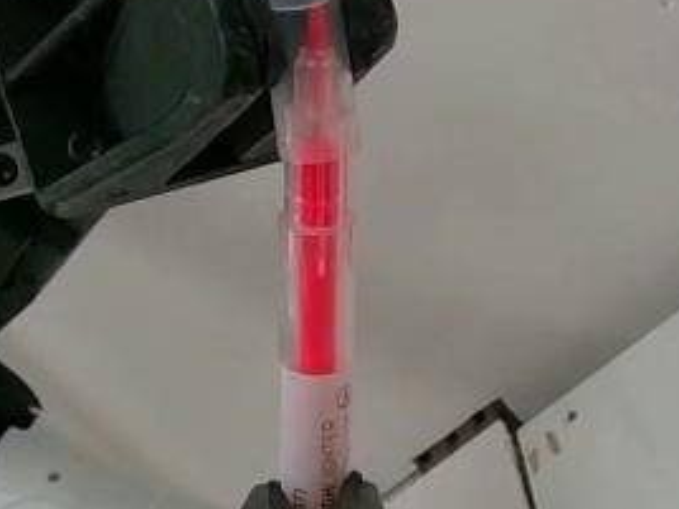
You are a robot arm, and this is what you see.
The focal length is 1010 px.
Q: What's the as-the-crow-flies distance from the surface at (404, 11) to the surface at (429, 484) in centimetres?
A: Roughly 36.1 cm.
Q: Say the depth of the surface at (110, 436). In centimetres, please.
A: 82.9 cm or so.
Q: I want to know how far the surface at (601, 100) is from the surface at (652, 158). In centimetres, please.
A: Around 5.7 cm.
